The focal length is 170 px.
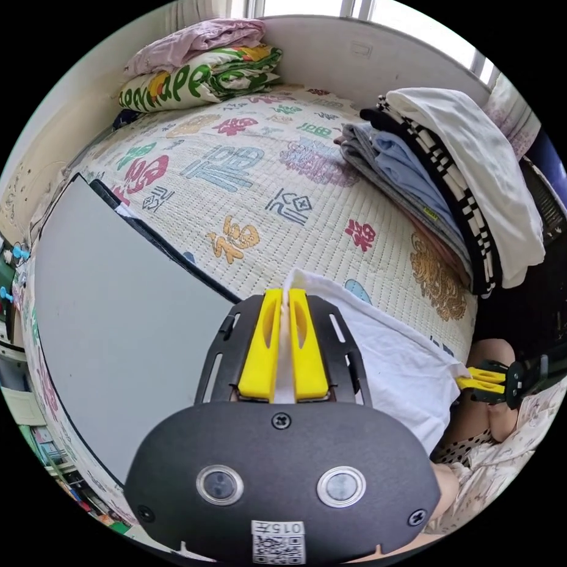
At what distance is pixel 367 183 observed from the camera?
1.612ft

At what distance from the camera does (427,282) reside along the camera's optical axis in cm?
40.5

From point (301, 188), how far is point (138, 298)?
0.544 metres

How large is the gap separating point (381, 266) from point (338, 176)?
1.093 feet

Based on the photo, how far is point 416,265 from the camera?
417 mm

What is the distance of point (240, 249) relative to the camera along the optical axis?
377 mm

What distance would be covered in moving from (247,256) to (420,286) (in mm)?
478

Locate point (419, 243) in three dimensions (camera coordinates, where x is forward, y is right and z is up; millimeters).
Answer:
(434, 428, 130)

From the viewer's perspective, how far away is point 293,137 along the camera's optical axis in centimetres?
56.1

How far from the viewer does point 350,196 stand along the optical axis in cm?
47.3

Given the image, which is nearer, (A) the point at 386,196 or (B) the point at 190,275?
(B) the point at 190,275

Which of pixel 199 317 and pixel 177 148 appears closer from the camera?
pixel 199 317

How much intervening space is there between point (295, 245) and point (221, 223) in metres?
0.192

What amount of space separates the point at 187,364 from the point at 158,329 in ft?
0.353

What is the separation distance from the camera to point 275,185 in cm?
47.2

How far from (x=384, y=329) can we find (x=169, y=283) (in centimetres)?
52.1

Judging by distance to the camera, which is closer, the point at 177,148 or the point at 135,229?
the point at 135,229

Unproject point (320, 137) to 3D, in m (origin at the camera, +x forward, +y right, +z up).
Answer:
(0.570, 0.154, 0.626)

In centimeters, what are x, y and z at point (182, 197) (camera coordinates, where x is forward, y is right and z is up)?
(41.7, -29.5, 25.2)

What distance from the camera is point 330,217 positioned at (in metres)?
0.447

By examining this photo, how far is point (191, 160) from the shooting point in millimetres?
472
